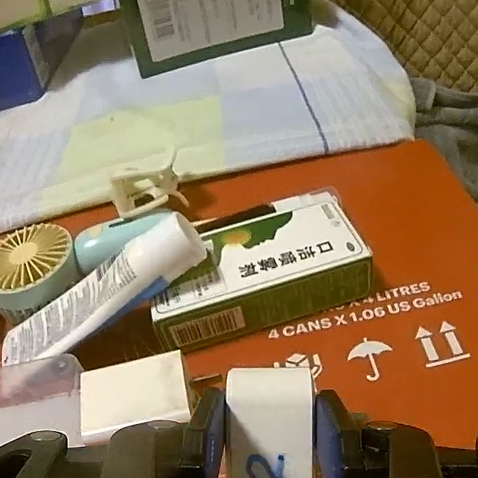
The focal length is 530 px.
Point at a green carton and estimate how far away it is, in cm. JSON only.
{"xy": [263, 280], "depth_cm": 26.4}
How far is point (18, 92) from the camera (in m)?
0.537
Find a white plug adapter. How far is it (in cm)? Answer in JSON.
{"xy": [269, 457], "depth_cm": 11.7}
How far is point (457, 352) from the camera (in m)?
0.254
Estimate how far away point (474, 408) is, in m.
0.229
